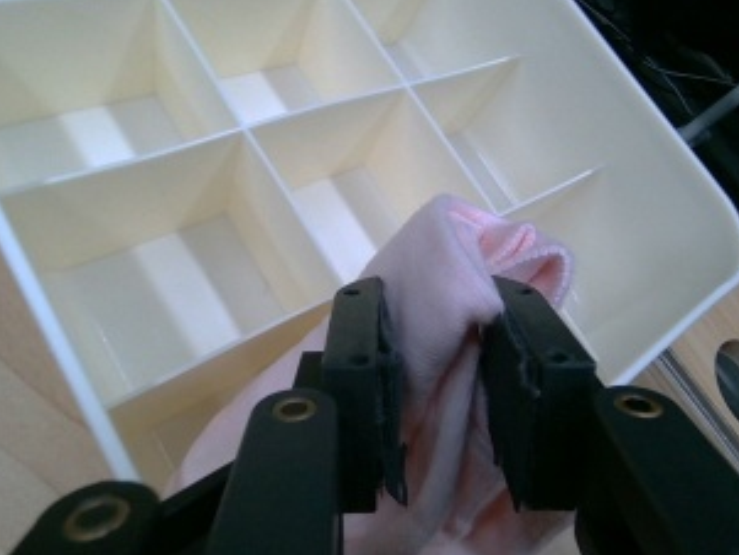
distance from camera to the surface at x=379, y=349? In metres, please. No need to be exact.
0.08 m
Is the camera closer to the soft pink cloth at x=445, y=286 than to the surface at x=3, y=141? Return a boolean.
True
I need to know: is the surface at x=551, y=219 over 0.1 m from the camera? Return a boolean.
True
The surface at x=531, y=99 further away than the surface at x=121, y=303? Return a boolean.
True
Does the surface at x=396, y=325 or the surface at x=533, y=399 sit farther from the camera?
The surface at x=396, y=325
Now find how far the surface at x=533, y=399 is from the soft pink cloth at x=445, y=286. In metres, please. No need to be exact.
0.02 m
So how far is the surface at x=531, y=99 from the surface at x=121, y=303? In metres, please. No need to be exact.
0.17 m
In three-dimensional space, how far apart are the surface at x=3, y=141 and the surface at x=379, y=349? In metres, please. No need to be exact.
0.17 m
